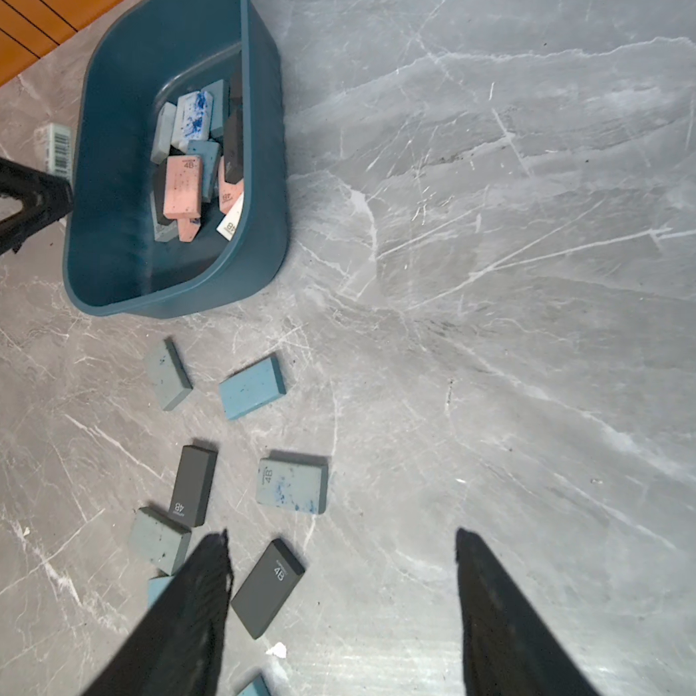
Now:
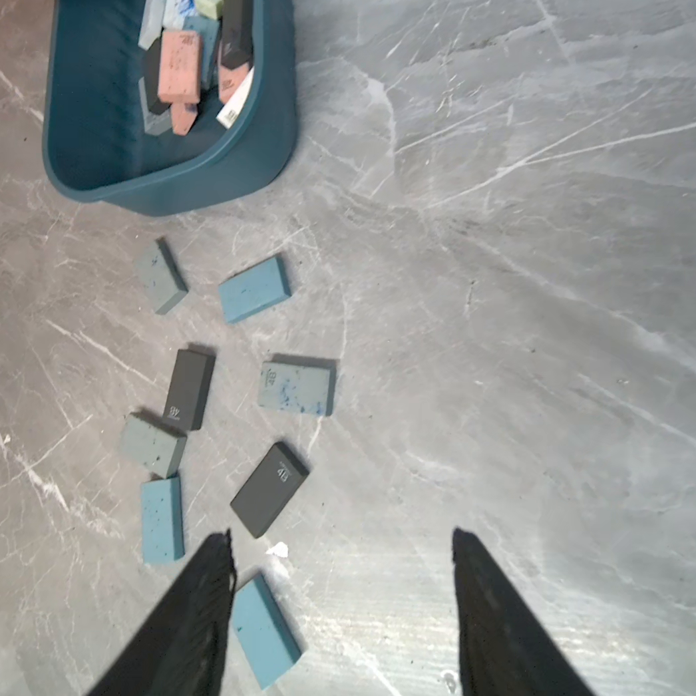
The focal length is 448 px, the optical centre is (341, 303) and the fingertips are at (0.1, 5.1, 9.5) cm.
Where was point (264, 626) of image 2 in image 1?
out of view
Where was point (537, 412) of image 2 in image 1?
[517, 511]
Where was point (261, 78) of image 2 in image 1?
[251, 199]
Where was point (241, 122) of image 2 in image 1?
[237, 239]
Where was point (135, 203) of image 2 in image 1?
[145, 312]
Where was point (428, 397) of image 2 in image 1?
[415, 495]
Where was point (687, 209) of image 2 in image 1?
[645, 313]
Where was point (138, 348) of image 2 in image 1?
[147, 443]
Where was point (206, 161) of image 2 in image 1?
[207, 278]
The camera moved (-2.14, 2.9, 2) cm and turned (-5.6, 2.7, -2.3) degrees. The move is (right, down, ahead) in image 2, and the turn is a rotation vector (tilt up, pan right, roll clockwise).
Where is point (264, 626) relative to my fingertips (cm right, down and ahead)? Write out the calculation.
In image 1: out of view, so can't triangulate
Depth by eye ≈ 24.1 cm
Right of the camera ≈ -4.1 cm
Down from the camera ≈ 16.2 cm
Offset = (right, down, depth) − fingertips = (-4.1, 16.2, 24.1) − (0.1, 5.1, 9.5) = (-4.2, 11.1, 14.6) cm
If I closed now, would that point be between the fingertips? no
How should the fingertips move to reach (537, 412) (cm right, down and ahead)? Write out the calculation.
In image 1: (517, 511)
Lens distortion: small
Without the rotation = (517, 511) rotated by (5.6, -2.7, 2.3) degrees = (480, 463)
Parallax in x = 480 − 537 = -57 px
Pixels from centre = 480 − 341 = 139 px
Depth = (focal length × move right − pixels from centre × move ahead) ÷ parallax = (448 × (-2.14) − 139 × 2) ÷ (-57) = (-958.72 − 278) ÷ (-57) = -1236.72 ÷ (-57) = 21.7 cm
Right of the camera ≈ 9.6 cm
Down from the camera ≈ 4.9 cm
Offset = (right, down, depth) − fingertips = (9.6, 4.9, 21.7) − (0.1, 5.1, 9.5) = (9.5, -0.2, 12.2) cm
If I closed now, would that point be between the fingertips? no
